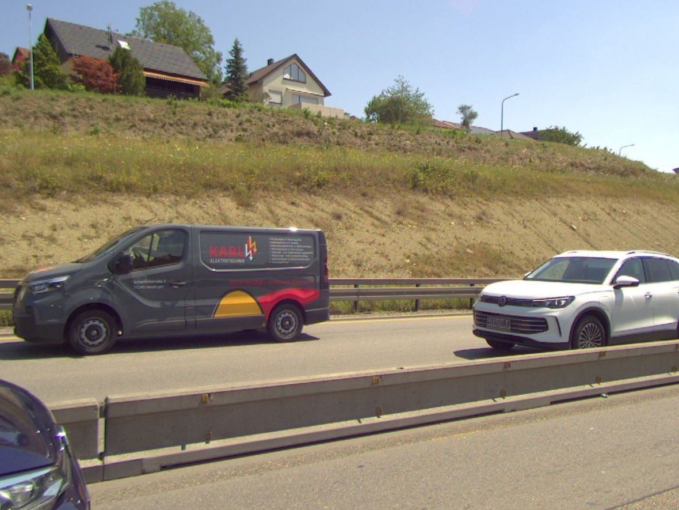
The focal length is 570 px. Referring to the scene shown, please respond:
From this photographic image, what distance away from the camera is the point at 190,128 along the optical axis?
35.7 m

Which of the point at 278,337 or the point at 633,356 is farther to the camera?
the point at 278,337

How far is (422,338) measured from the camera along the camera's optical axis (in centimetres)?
1002

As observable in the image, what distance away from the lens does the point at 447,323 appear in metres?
12.3

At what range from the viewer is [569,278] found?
9049 mm

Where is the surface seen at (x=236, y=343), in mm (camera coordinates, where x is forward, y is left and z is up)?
(9061, 1656, -1359)

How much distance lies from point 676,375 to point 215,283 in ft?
21.7

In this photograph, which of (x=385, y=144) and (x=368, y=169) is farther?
(x=385, y=144)

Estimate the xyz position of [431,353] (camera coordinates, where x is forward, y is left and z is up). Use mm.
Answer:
(8450, -1375, -1415)

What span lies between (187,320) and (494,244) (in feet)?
59.8

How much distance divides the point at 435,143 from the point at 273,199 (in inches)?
1008

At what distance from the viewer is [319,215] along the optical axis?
21.6 metres

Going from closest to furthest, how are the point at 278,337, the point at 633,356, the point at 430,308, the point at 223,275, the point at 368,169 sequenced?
the point at 633,356 < the point at 223,275 < the point at 278,337 < the point at 430,308 < the point at 368,169

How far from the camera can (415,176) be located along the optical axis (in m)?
27.7

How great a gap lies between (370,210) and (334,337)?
13884mm

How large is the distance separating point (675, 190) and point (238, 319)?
4358 centimetres

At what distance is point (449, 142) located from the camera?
1806 inches

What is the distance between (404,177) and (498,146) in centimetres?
2421

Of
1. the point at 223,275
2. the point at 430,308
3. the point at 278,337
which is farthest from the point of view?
the point at 430,308

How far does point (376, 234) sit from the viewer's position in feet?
71.7

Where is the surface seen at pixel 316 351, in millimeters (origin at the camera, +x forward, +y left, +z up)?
(8473, 348, -1387)

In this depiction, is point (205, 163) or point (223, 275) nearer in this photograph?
point (223, 275)

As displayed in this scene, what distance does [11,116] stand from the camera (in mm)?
31688
